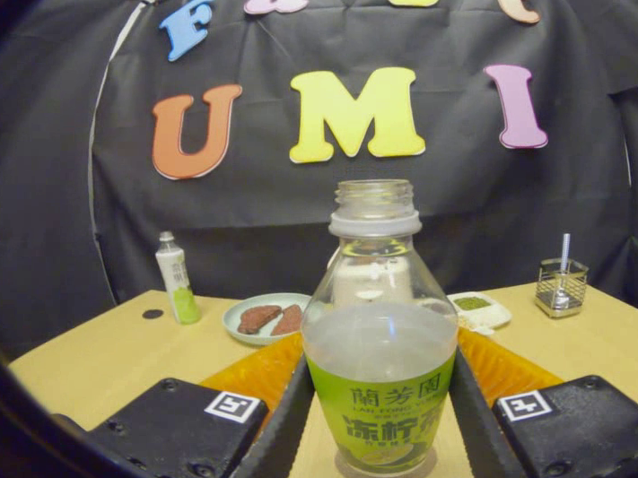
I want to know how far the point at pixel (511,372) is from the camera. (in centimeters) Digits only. 8.1
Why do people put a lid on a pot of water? A lid traps heat, so the water boils faster.
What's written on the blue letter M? The letter M is yellow, not blue, and nothing is written on it.
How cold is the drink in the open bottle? I can't tell its temperature from a photo.
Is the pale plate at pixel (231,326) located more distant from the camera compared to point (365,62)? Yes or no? no
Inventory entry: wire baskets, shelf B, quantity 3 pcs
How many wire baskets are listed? The entry lists 3 pcs of wire baskets.
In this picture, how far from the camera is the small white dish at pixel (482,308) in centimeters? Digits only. 44.3
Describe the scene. A gripper with black and orange fingers holds an open, clear bottle of cloudy liquid over a light tabletop. Behind it are another bottle, a plate with brownish-red pieces of food, a pale dish with something green and a small wire basket. A black cloth hangs at the back with colorful letters on it.
